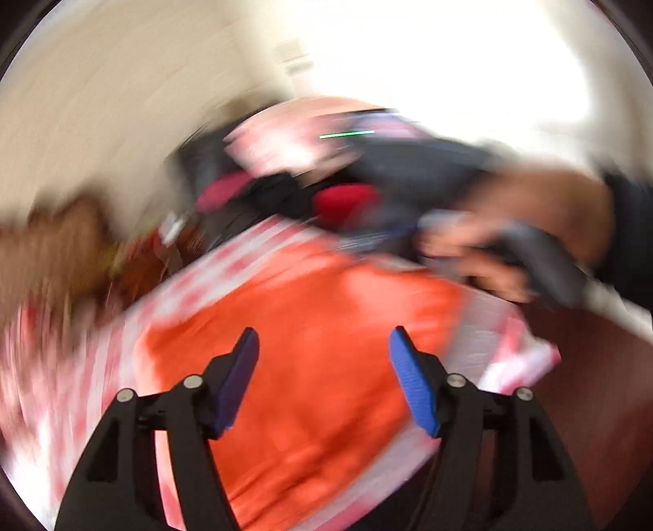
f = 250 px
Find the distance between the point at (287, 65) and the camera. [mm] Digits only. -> 1148
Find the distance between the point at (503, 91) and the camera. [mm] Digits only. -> 507
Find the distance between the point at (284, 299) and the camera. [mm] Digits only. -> 285
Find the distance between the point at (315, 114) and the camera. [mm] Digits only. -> 852
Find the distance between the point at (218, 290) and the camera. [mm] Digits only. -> 425
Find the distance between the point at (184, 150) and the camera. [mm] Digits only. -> 1101
